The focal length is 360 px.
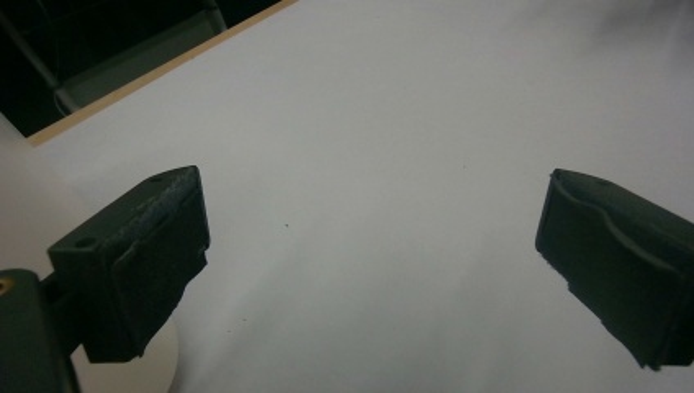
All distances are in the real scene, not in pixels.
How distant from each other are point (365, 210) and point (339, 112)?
106 millimetres

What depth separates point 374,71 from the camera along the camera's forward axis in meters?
0.305

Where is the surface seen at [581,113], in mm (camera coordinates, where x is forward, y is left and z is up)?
(213, -142, 50)

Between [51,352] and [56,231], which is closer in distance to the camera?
[51,352]

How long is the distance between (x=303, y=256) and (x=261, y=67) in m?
0.250

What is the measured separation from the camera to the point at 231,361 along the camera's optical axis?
0.145m

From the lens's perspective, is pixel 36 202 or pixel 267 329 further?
pixel 267 329

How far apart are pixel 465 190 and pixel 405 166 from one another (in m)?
0.039

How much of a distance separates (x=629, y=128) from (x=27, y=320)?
256 mm

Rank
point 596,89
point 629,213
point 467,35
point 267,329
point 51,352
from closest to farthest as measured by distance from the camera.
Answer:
point 51,352, point 629,213, point 267,329, point 596,89, point 467,35

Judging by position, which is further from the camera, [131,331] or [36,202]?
[36,202]

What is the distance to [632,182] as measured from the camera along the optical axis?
6.66 inches

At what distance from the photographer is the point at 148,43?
1.591 meters

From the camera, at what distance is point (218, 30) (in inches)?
67.91

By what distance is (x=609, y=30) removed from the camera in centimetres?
27.9

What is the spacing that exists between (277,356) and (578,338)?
11.3 centimetres

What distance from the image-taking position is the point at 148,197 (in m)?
0.075

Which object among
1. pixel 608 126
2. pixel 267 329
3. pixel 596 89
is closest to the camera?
pixel 267 329

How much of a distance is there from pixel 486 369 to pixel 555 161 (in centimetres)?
12.0

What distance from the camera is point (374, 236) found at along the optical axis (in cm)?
17.7

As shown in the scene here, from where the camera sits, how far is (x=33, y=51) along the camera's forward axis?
126.1 cm

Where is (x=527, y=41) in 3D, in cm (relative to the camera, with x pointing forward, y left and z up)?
(29.0, -14.9, 12.8)

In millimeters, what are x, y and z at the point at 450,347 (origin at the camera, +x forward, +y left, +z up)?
(132, -39, -56)
